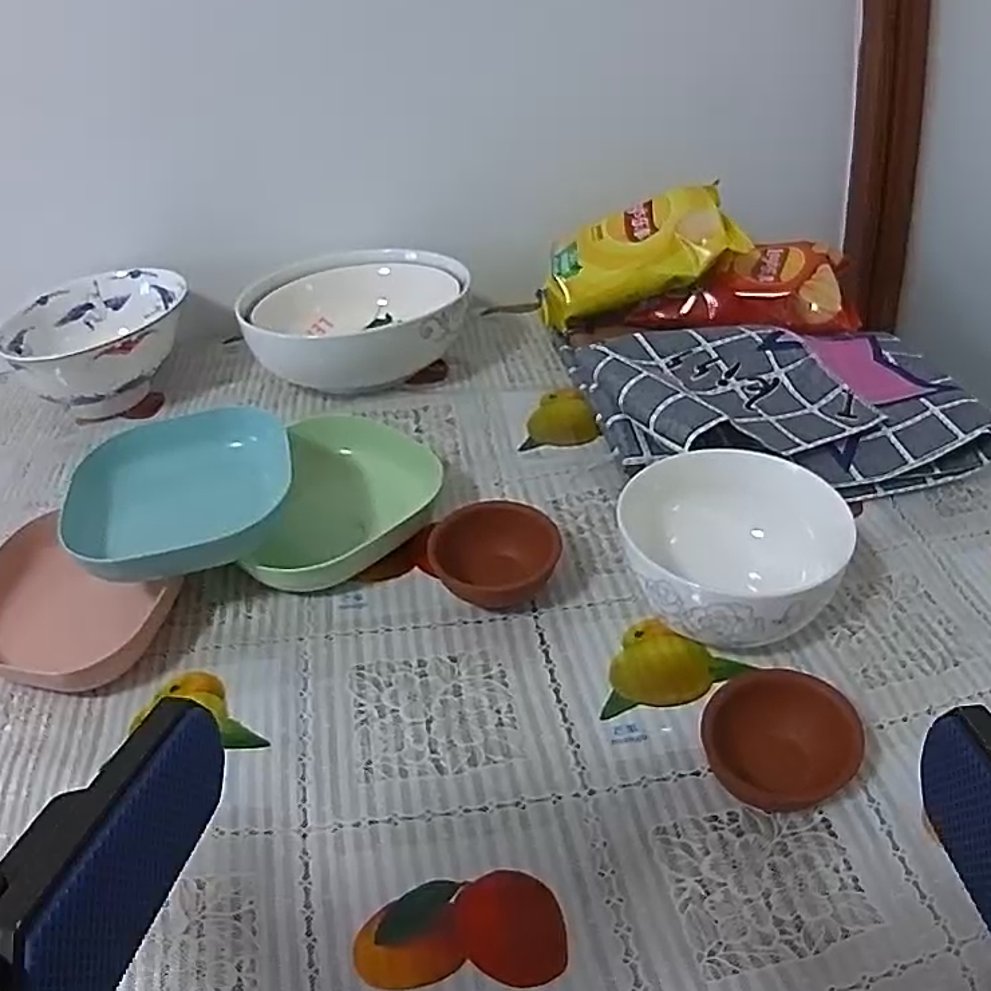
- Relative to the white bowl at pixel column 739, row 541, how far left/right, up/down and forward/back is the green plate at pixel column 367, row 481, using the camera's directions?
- Left: 22.7 cm, up: 3.2 cm, forward: 7.9 cm.
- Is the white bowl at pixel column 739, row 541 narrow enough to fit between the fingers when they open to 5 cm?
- No.
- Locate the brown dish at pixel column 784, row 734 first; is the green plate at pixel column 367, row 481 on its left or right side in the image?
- Left.
